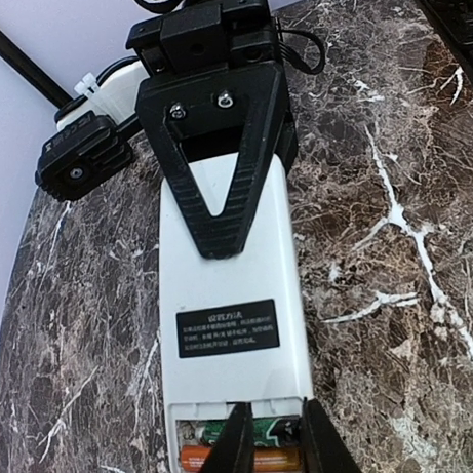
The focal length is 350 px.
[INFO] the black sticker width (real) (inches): 0.6
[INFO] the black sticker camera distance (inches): 4.6
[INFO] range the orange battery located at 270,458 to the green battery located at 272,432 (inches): 0.4
